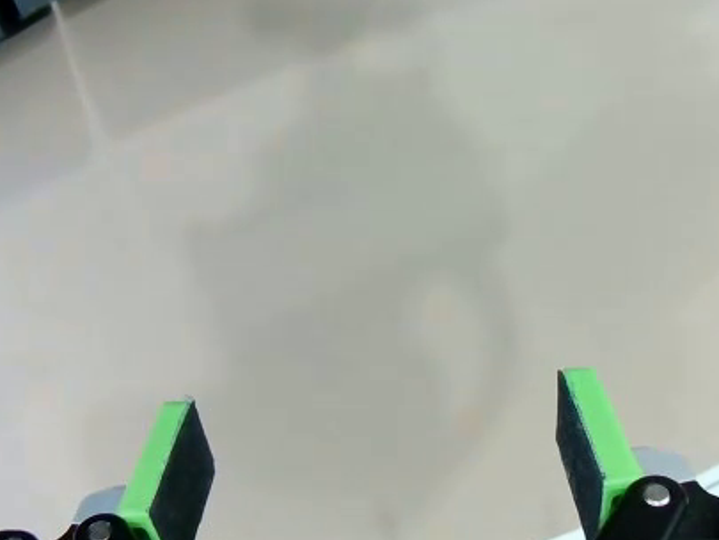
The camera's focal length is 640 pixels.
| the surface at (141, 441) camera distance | 36.6 centimeters. |
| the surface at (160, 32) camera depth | 29.9 centimeters. |
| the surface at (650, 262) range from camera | 33.9 centimeters. |
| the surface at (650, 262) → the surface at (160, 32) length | 29.2 centimeters. |
